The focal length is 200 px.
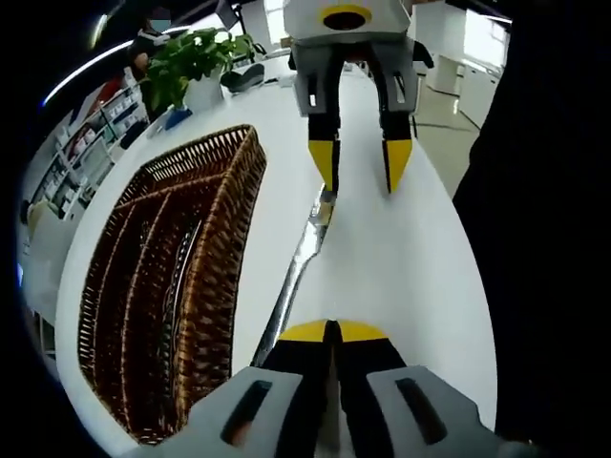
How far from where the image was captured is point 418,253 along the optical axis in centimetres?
15.1

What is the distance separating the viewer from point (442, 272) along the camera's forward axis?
139mm

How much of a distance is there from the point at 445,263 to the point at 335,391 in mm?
128

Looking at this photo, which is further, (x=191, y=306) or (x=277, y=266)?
(x=277, y=266)

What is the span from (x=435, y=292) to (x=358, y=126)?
249mm

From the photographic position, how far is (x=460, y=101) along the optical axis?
1.612 m

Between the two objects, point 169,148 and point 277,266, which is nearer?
point 277,266

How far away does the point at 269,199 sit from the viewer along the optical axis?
200 mm

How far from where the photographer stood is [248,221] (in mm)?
183

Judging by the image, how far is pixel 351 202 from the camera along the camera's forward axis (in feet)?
0.611

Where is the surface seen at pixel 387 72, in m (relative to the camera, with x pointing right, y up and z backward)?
(0.046, 0.116, -0.103)

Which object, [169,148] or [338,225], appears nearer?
[338,225]

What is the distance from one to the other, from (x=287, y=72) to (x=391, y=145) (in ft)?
2.411

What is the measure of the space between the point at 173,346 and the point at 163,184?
10.46 inches

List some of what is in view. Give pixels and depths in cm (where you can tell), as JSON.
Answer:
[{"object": "white counter", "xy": [401, 259], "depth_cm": 15.0}, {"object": "wicker cutlery tray", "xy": [196, 248]}, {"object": "potted plant", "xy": [196, 62]}, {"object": "table knife", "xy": [297, 261], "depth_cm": 15.9}]

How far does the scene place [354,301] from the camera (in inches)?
5.38

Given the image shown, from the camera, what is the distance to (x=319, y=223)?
177 millimetres

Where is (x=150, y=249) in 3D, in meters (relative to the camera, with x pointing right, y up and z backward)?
(-0.162, -0.014, -0.136)
